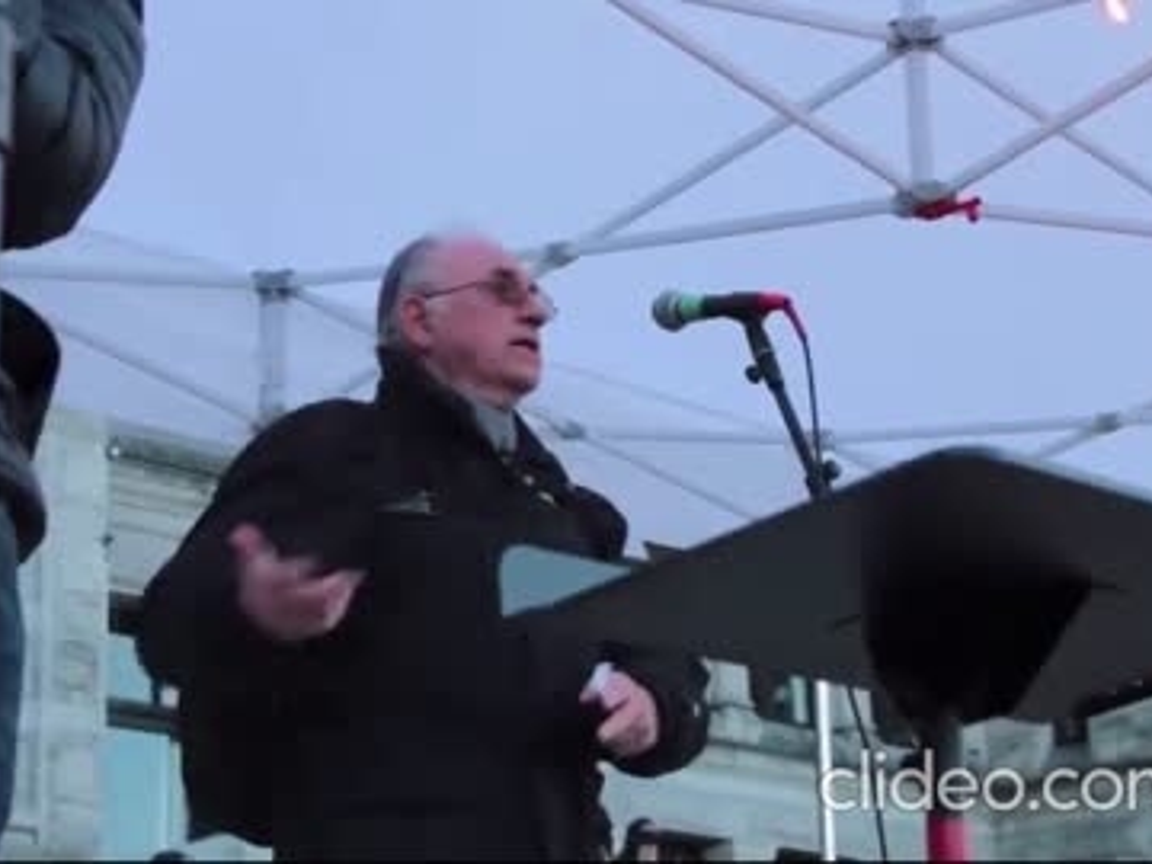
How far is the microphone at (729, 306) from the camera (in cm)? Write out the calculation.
Opposite edges: (650, 307), (790, 307)
True span across the line of sight ≈ 18.0 cm
Span in the image = 790 - 650 = 140 px
Focal length ≈ 2490 px
Depth = focal length * true span / span in the image = 2490 * 18.0 / 140 = 320.1 cm
